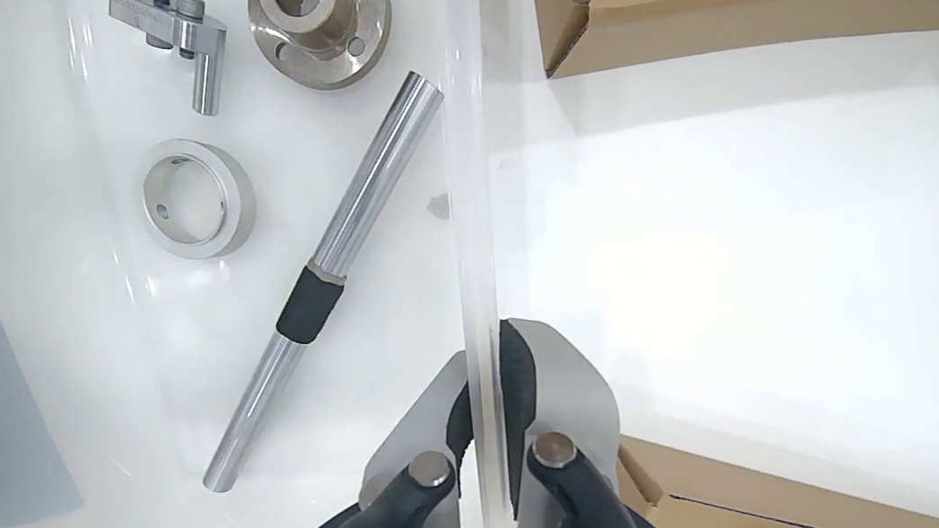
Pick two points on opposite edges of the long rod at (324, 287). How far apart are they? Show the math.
True size ≈ 2.0 cm
Opposite edges: (299, 274), (340, 295)
Size in pixels = sqrt((340 - 299)^2 + (295 - 274)^2) = 46 px
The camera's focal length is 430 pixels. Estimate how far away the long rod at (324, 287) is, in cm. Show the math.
Distance = focal length * true size / size in pixels = 430 * 2.0 / 46 = 18.7 cm
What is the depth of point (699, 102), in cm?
19.8
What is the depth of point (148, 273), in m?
0.209
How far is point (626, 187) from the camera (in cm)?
20.6
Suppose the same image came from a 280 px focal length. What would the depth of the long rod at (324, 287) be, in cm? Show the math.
Distance = focal length * true size / size in pixels = 280 * 2.0 / 46 = 12.2 cm
